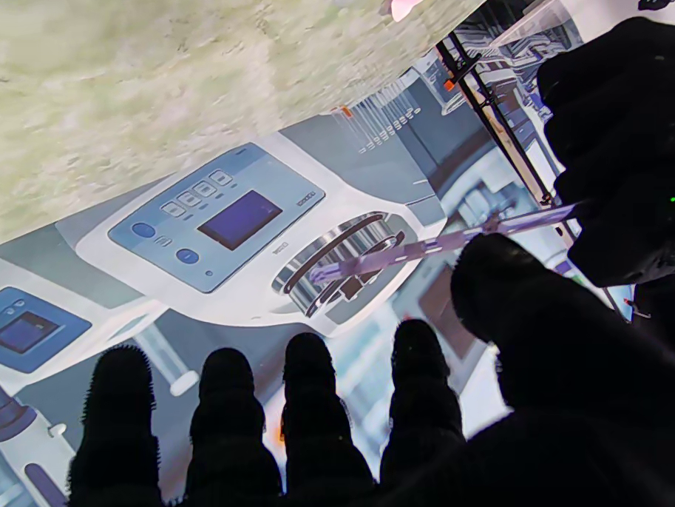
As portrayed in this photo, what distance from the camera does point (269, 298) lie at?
0.638 m

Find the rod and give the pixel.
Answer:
(429,247)

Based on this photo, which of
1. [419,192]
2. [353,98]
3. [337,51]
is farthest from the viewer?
[419,192]

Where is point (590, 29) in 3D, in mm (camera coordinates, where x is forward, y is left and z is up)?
(2831, -1738, 1538)

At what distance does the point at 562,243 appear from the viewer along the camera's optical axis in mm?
1217

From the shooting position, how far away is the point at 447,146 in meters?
1.128

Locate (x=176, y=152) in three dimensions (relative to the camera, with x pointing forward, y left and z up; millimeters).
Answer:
(499, 202, 127)

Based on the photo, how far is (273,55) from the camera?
421 mm

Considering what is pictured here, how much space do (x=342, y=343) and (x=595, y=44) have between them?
0.586 m

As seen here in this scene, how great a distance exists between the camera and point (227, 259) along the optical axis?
2.043 feet

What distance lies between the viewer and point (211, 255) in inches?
24.04

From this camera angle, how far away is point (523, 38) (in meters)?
2.217

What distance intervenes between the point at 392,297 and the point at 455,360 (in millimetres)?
192

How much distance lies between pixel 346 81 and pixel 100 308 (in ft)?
1.712

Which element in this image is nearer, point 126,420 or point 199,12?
point 126,420

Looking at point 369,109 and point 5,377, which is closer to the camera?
point 5,377

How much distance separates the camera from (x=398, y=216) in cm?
90.2

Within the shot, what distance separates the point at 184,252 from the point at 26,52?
0.393m
